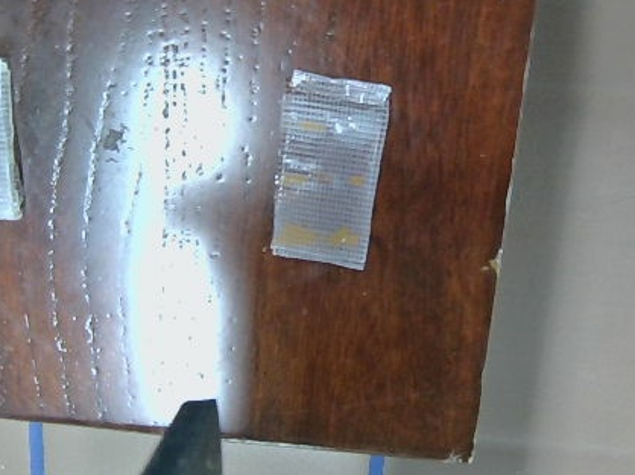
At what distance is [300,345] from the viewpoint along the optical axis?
0.25 meters

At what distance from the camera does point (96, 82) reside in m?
0.23

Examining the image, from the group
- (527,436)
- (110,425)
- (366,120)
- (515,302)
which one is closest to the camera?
(366,120)

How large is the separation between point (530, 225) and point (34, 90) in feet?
0.99

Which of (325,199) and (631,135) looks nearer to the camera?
(325,199)

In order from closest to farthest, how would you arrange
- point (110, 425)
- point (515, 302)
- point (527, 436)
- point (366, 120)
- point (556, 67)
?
1. point (366, 120)
2. point (110, 425)
3. point (556, 67)
4. point (515, 302)
5. point (527, 436)

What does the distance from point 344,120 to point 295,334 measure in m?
0.08

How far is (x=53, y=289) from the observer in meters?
0.25

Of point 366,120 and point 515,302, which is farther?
point 515,302

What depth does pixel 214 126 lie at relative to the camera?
9.03 inches

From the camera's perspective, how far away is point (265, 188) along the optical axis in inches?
9.19

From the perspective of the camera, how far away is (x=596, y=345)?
0.45 m

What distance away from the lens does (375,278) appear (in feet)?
0.78

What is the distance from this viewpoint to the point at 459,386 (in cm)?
24.7

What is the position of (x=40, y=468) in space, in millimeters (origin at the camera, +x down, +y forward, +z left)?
(161, 527, 194)

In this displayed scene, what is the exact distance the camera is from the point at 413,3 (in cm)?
21.0

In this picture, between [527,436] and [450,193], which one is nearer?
[450,193]

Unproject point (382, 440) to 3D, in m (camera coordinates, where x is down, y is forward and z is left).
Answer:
(0.072, 0.257, -0.023)

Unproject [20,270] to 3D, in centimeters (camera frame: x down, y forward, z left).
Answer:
(1.1, 25.2, 10.1)

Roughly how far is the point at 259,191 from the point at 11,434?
0.38m

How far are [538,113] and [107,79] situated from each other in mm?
269
